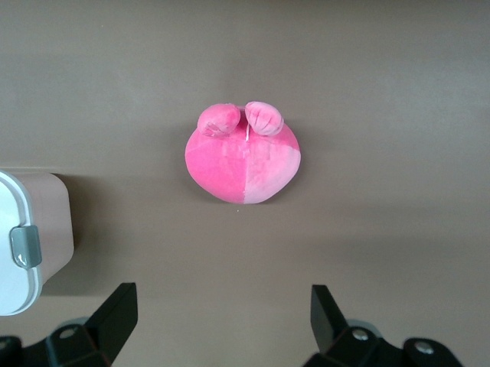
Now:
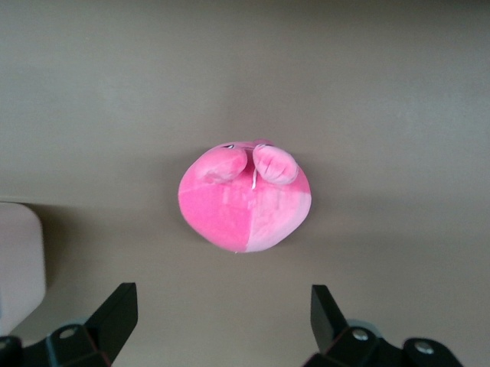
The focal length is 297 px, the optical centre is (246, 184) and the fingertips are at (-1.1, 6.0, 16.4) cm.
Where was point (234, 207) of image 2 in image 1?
[232, 158]
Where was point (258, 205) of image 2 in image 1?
[251, 154]
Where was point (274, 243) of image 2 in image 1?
[269, 195]
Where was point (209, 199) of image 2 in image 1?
[210, 153]
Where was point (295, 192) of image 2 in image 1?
[284, 145]
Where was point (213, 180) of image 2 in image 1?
[212, 131]
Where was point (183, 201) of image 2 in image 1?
[189, 159]
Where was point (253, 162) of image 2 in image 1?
[245, 118]
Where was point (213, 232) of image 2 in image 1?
[215, 183]
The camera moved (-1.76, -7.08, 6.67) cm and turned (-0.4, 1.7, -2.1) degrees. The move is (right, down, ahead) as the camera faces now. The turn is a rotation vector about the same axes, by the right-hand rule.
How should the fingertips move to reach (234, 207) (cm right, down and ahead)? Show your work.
Same point in image 1: (232, 158)
Lens distortion: small
Without the rotation = (232, 158) rotated by (0.4, -1.7, 2.1) degrees = (224, 155)
Parallax in y = 155 − 207 = -52 px
Pixels from centre = 155 − 184 = -29 px
Depth = (focal length × move down − pixels from centre × move ahead) / parallax = (297 × (-7.08) − (-29) × 6.67) / (-52) = (-2102.76 − (-193.43)) / (-52) = -1909.33 / (-52) = 36.7 cm
Right of the camera = (x − centre x) × depth / focal length = (234 − 246) × 36.7 / 297 = -1.5 cm
Down from the camera = (y − centre y) × depth / focal length = (207 − 184) × 36.7 / 297 = 2.8 cm
Offset = (right, down, depth) − fingertips = (-1.5, 2.8, 36.7) − (-1.1, 6.0, 16.4) = (-0.4, -3.2, 20.3) cm
If I closed now, would that point be between the fingertips? no
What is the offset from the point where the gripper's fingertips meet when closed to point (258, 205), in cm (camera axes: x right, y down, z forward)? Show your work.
Same point in image 1: (251, 154)
Lens distortion: small
Without the rotation = (251, 154) rotated by (0.4, -1.7, 2.1) degrees = (243, 152)
Parallax in y = 152 − 205 = -53 px
Pixels from centre = 152 − 184 = -32 px
Depth = (focal length × move down − pixels from centre × move ahead) / parallax = (297 × (-7.08) − (-32) × 6.67) / (-53) = (-2102.76 − (-213.44)) / (-53) = -1889.32 / (-53) = 35.6 cm
Right of the camera = (x − centre x) × depth / focal length = (258 − 246) × 35.6 / 297 = 1.4 cm
Down from the camera = (y − centre y) × depth / focal length = (205 − 184) × 35.6 / 297 = 2.5 cm
Offset = (right, down, depth) − fingertips = (1.4, 2.5, 35.6) − (-1.1, 6.0, 16.4) = (2.5, -3.5, 19.2) cm
If I closed now, would that point be between the fingertips? no
